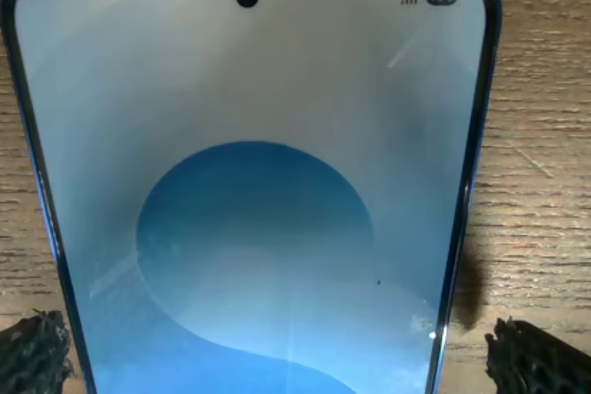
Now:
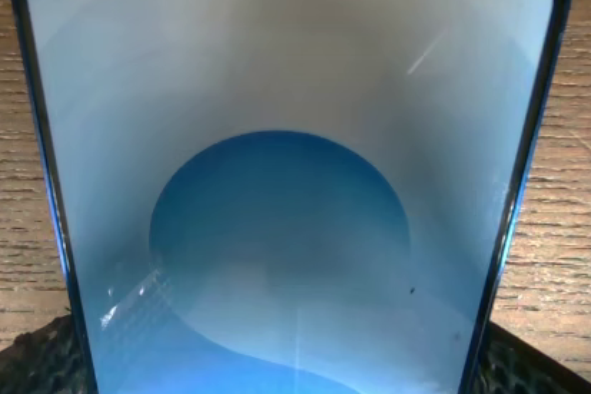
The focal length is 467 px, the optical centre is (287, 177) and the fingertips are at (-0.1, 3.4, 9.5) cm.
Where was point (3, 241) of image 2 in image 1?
out of view
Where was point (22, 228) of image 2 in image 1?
[8, 237]
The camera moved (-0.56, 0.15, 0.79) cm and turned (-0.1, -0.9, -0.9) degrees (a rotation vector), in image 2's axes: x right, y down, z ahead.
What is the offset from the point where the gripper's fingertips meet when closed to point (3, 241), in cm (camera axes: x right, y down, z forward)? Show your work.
In image 1: out of view, so can't triangulate
Depth by eye ≈ 8.9 cm
Right of the camera = (x - centre x) * depth / focal length = (3 - 287) * 8.9 / 467 = -5.4 cm
Down from the camera = (y - centre y) * depth / focal length = (241 - 177) * 8.9 / 467 = 1.2 cm
Offset = (right, down, depth) - fingertips = (-5.4, 1.2, 8.9) - (-0.1, 3.4, 9.5) = (-5.3, -2.2, -0.6) cm
Is that point where the fingertips would close? no
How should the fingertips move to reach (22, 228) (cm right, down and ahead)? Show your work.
In image 1: (8, 237)
Lens distortion: small
Corrected for the turn = (8, 237) rotated by (0.1, 0.9, 0.9) degrees = (17, 231)
Parallax in x = 17 - 22 = -5 px, too small to triangulate
Depth by eye ≈ 8.8 cm
Right of the camera = (x - centre x) * depth / focal length = (22 - 287) * 8.8 / 467 = -5.0 cm
Down from the camera = (y - centre y) * depth / focal length = (228 - 177) * 8.8 / 467 = 1.0 cm
Offset = (right, down, depth) - fingertips = (-5.0, 1.0, 8.8) - (-0.1, 3.4, 9.5) = (-4.9, -2.4, -0.7) cm
Is that point where the fingertips would close? no
